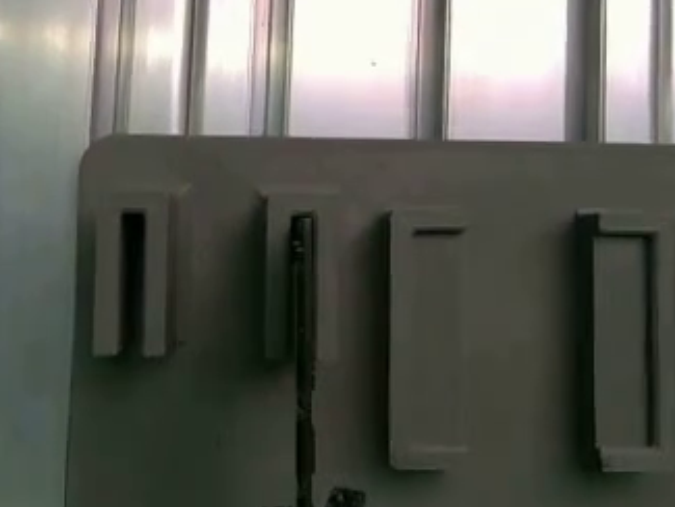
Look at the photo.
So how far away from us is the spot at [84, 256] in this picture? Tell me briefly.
From where the picture was taken, the spot at [84, 256] is about 192mm away.
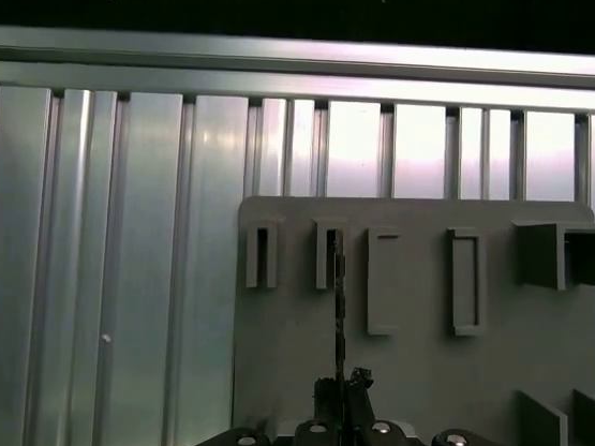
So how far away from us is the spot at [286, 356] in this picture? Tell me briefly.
From where the picture was taken, the spot at [286, 356] is about 240mm away.
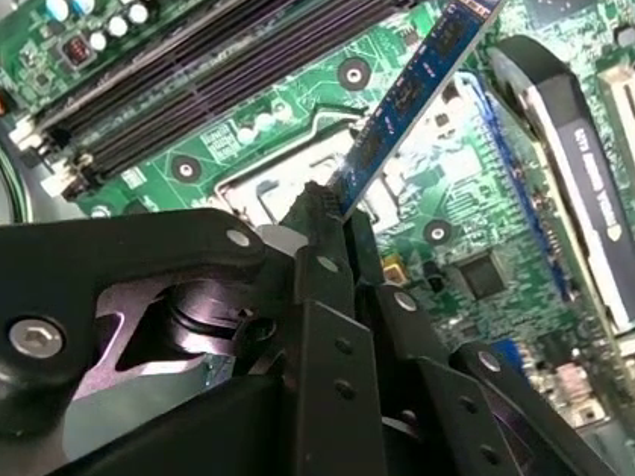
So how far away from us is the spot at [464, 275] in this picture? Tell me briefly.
From where the picture was taken, the spot at [464, 275] is about 262mm away.
